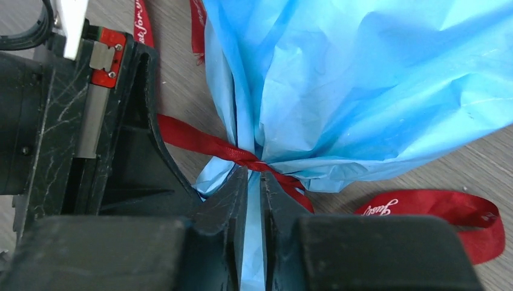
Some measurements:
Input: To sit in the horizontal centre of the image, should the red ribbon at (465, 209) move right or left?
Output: Left
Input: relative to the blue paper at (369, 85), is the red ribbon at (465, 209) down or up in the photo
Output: Down
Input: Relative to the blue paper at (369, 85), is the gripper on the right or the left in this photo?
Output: Left
